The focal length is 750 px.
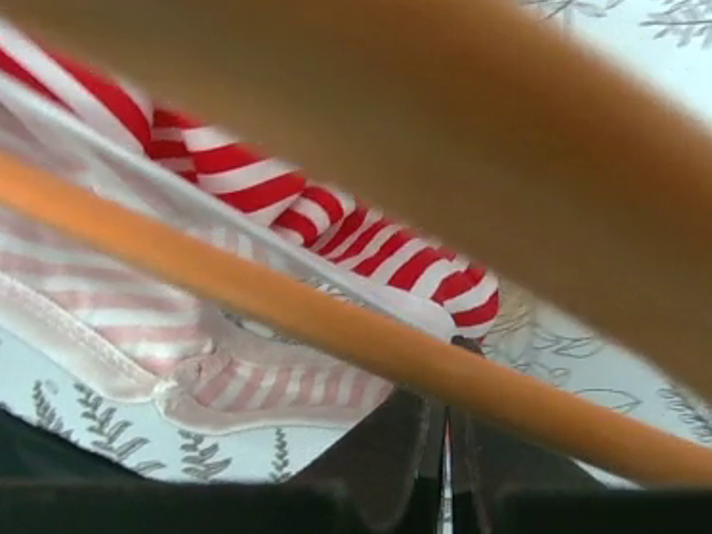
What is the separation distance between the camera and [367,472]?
8.3 cm

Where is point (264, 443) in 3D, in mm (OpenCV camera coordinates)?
(-28, 55, 238)

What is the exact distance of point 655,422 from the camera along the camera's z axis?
19.2 centimetres

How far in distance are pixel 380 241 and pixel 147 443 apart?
0.379ft

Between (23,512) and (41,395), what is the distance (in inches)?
9.84

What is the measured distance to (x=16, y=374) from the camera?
10.58 inches

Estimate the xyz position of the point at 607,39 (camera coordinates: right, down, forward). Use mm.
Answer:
(62, -56, 178)

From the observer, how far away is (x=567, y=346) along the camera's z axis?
0.197 metres

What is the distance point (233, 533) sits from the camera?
0.111 feet

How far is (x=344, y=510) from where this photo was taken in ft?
0.134

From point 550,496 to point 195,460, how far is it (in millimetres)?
229

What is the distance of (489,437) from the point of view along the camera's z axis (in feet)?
0.304

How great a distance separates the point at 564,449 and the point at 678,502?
5.9cm

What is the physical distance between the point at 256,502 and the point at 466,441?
0.204 ft

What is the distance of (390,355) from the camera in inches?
3.83

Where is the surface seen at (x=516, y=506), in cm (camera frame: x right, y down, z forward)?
(0.7, 1.1, 3.4)

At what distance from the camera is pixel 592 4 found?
0.584ft
